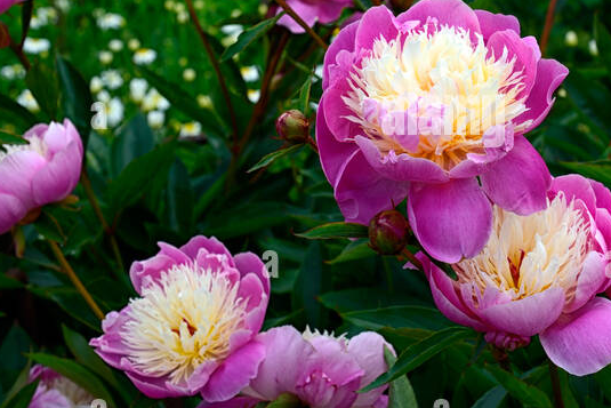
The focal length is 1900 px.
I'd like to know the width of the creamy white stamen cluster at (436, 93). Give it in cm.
~10.7cm
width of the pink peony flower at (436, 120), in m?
~0.156m
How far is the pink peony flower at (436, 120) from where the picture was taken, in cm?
~112.3cm
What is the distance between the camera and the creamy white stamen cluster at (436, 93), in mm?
~1142mm
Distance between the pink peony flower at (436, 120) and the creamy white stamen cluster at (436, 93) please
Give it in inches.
~1.0in
